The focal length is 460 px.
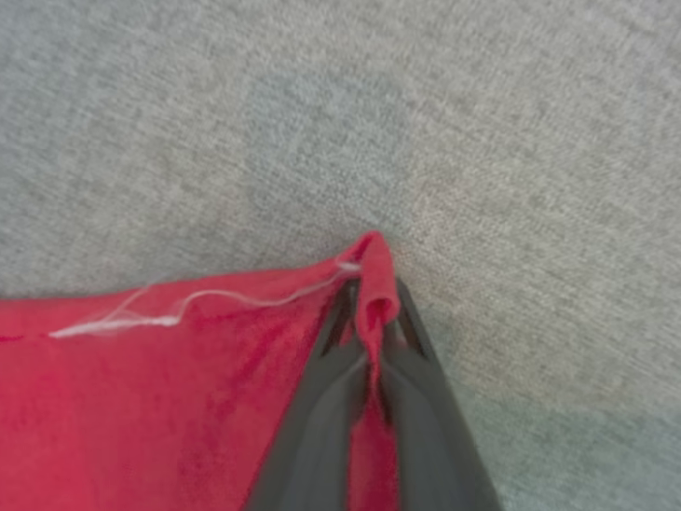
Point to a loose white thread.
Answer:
(179,314)

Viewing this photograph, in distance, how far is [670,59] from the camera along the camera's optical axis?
3.48 inches

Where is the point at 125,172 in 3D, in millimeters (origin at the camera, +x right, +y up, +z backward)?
(-43, 16, -91)

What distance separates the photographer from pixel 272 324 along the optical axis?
0.093 m

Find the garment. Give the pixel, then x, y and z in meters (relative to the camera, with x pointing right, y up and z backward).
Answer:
[40,434], at (-0.063, -0.038, -0.097)

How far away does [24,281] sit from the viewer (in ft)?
0.312

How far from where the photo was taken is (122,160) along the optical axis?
0.298 ft

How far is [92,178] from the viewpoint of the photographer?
92 mm

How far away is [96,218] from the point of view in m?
0.093

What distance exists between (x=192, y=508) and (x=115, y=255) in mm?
56

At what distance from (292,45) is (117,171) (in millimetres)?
43

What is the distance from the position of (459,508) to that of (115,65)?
95mm

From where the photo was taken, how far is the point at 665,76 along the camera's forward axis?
8.9cm

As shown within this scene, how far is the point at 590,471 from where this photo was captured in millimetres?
100

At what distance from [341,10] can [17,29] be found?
0.064 m

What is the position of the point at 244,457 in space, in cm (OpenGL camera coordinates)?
(-2.0, -4.3, -9.7)
